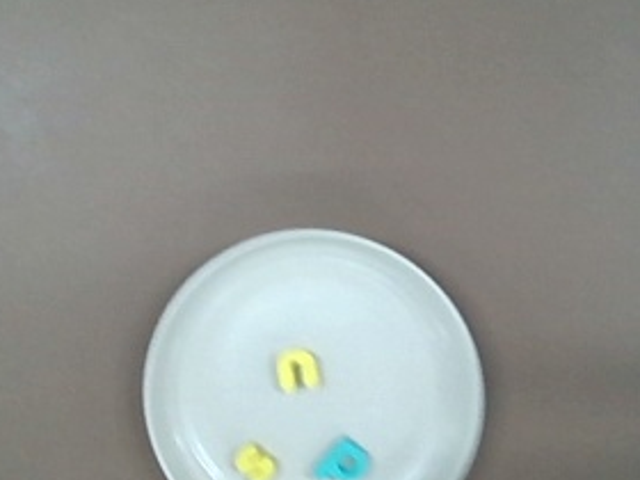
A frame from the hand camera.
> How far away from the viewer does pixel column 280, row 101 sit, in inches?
around 21 inches
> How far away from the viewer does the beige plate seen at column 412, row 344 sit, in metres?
around 0.53 metres
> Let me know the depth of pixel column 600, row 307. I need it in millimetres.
around 535 millimetres
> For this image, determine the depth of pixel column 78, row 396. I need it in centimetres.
around 55 centimetres
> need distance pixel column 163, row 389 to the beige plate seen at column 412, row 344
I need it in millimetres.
around 152 millimetres
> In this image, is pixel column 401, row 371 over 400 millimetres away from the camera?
yes
